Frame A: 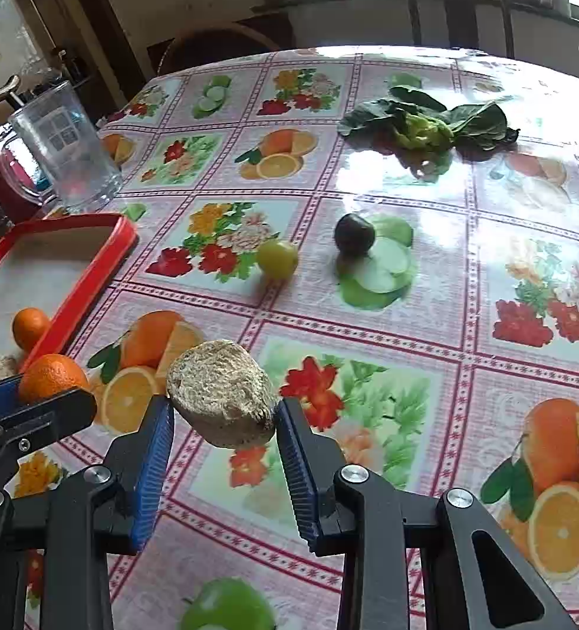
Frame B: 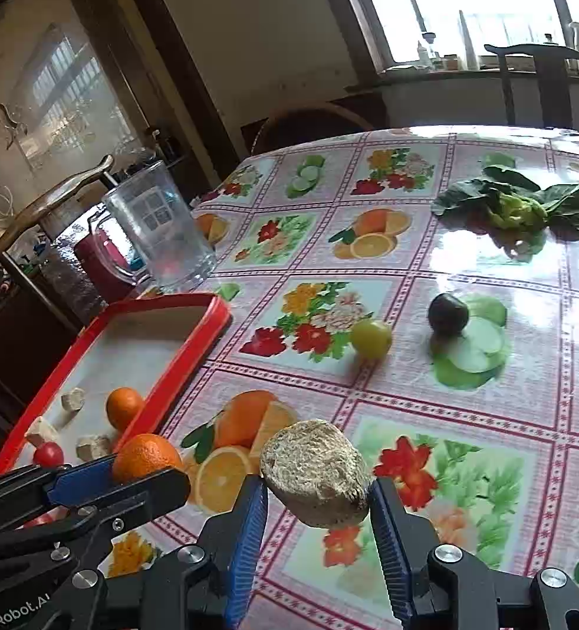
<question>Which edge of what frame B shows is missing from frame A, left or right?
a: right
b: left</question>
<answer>b</answer>
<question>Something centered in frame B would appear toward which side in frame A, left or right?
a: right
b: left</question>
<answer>b</answer>
